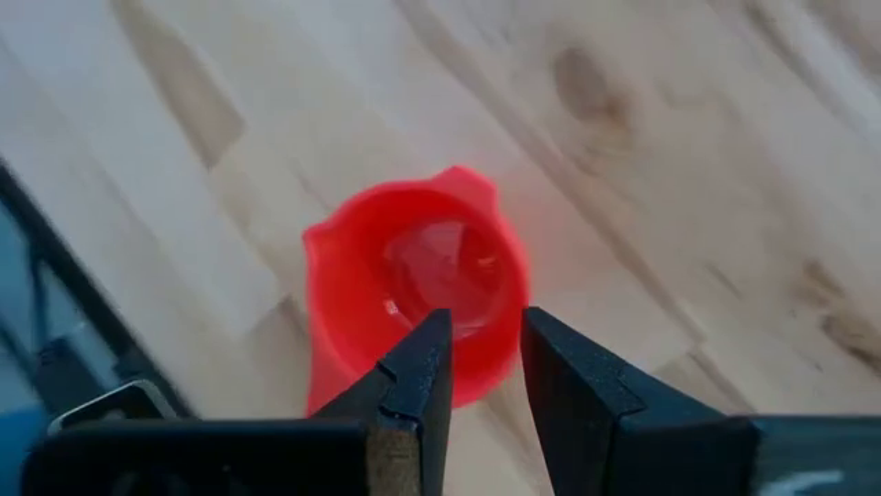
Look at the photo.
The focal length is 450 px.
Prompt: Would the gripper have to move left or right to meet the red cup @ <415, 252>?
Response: left

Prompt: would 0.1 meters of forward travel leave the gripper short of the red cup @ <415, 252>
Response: no

